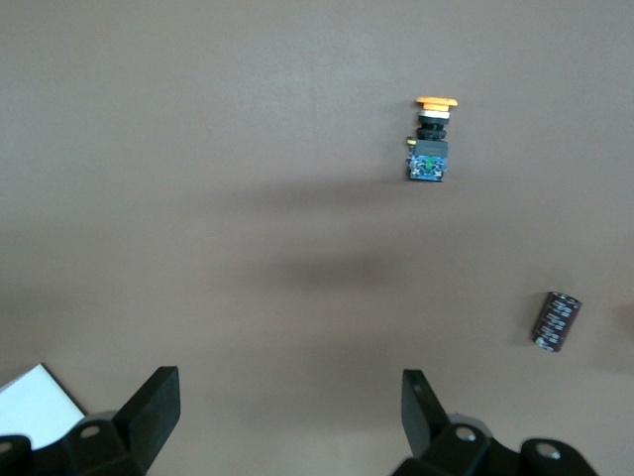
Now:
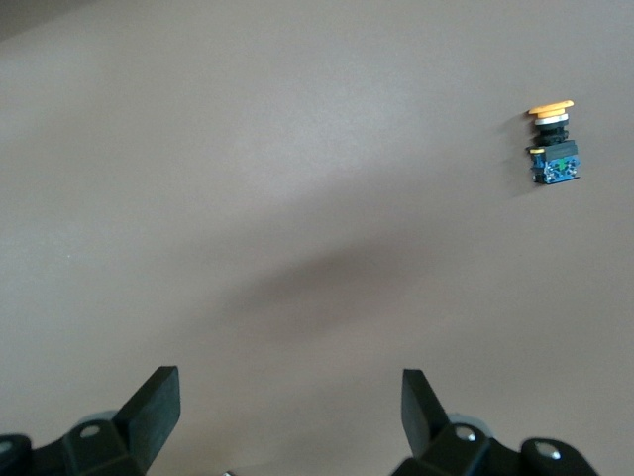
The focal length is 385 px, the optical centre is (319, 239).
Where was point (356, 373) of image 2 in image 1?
[186, 306]
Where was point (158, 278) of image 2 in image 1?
[8, 150]
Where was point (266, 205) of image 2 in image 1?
[134, 111]
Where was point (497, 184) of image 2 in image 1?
[369, 165]
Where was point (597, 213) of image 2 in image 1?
[457, 226]
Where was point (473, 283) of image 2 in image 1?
[319, 255]
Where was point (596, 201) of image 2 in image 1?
[460, 214]
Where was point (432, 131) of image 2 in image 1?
[319, 88]
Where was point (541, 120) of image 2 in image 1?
[425, 111]
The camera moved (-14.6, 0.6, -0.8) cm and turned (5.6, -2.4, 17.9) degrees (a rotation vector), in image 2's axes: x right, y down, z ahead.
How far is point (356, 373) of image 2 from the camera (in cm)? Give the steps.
Same point in image 1: (186, 306)
Lens distortion: small
With the camera's turn undone = (186, 306) rotated by (-5.6, 2.4, -17.9) degrees = (233, 380)
Disparity in x = 233 - 356 = -123 px
Pixels from centre = 233 - 319 = -86 px
Depth = (focal length * move right - pixels from centre * move ahead) / disparity = (385 * (-14.6) - (-86) * (-0.8)) / (-123) = (-5621 - 68.8) / (-123) = -5689.8 / (-123) = 46.3 cm
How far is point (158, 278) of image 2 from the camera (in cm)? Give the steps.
Same point in image 1: (8, 150)
Lens distortion: small
With the camera's turn undone = (8, 150) rotated by (-5.6, 2.4, -17.9) degrees = (29, 283)
Disparity in x = 29 - 158 = -129 px
Pixels from centre = 29 - 319 = -290 px
Depth = (focal length * move right - pixels from centre * move ahead) / disparity = (385 * (-14.6) - (-290) * (-0.8)) / (-129) = (-5621 - 232) / (-129) = -5853 / (-129) = 45.4 cm
